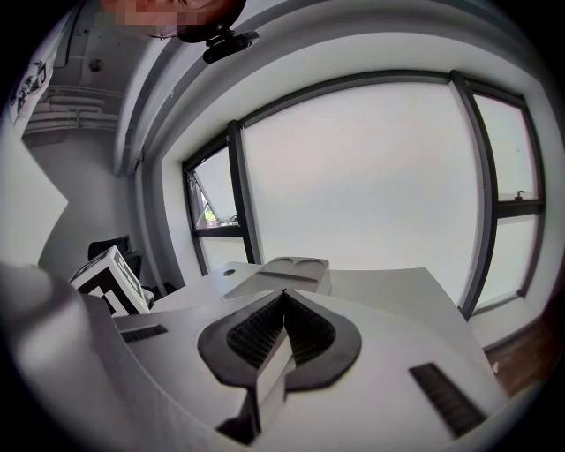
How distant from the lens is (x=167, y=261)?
1417mm

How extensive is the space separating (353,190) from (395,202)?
0.804 ft

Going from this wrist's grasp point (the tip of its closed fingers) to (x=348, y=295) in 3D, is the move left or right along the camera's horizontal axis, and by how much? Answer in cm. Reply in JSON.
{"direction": "right", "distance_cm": 18.3}

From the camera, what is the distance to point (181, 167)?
129.2 centimetres

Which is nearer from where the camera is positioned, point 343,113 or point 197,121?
point 343,113

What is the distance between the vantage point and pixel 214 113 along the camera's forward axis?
71.9 cm

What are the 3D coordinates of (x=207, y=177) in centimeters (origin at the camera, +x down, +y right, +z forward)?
(-53.8, -89.0, 135.0)

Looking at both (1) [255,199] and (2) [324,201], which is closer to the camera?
(2) [324,201]

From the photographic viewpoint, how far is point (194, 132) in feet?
2.83

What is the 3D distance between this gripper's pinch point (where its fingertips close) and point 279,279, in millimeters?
239

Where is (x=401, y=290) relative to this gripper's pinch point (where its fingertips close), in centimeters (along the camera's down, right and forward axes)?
(12.7, 32.9, 17.0)

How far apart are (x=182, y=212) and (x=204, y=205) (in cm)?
29.2

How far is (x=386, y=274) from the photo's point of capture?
366 millimetres

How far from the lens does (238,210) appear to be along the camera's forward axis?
989 millimetres

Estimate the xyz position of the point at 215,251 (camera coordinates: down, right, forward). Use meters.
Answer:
(0.293, -0.770, 1.373)

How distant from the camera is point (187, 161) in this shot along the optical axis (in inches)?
50.92

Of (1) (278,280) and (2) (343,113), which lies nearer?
(1) (278,280)

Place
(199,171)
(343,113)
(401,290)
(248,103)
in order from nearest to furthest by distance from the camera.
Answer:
(401,290) → (343,113) → (248,103) → (199,171)

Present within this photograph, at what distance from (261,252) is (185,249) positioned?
1001 millimetres

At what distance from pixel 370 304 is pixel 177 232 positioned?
172.7 cm

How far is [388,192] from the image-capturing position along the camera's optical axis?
2.011 ft

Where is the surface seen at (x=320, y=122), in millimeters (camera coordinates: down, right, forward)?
(-644, 220, 700)

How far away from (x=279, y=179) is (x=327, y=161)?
34.3 centimetres

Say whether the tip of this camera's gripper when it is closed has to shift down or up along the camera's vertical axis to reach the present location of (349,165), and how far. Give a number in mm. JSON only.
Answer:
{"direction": "up", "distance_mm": 393}

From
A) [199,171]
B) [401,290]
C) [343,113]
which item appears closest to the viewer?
[401,290]

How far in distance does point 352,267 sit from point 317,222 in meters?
0.37

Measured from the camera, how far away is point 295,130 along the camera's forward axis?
2.555 ft
